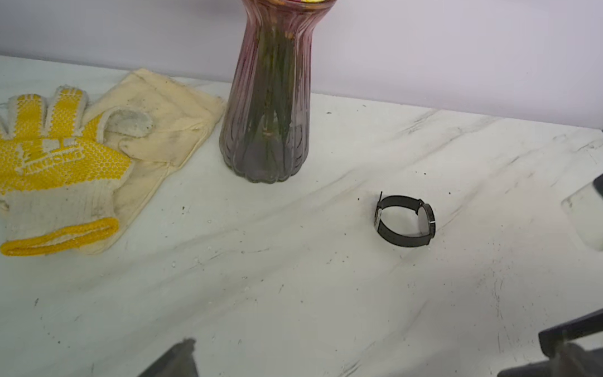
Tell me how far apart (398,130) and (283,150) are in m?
0.227

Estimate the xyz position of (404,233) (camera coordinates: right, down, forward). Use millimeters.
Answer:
(127, 51, 448)

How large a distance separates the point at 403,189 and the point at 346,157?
0.289 ft

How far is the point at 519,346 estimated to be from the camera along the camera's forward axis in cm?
37.5

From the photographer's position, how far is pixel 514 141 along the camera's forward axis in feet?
2.016

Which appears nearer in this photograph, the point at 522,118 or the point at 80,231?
the point at 80,231

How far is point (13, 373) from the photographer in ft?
1.059

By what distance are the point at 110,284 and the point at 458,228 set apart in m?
0.375

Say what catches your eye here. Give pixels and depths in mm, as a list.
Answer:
- vase (267, 88): 387 mm

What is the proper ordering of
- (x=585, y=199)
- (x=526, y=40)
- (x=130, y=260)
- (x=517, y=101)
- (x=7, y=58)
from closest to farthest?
(x=585, y=199) → (x=130, y=260) → (x=7, y=58) → (x=526, y=40) → (x=517, y=101)

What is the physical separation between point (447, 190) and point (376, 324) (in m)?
0.225

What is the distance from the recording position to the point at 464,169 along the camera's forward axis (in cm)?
54.2

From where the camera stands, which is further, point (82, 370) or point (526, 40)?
point (526, 40)

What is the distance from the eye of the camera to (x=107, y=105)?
492mm

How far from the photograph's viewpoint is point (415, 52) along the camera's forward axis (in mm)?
577

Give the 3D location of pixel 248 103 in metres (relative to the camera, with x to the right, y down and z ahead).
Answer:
(-0.051, -0.084, 0.405)

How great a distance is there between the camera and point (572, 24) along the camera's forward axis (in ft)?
1.811

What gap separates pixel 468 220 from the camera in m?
0.476
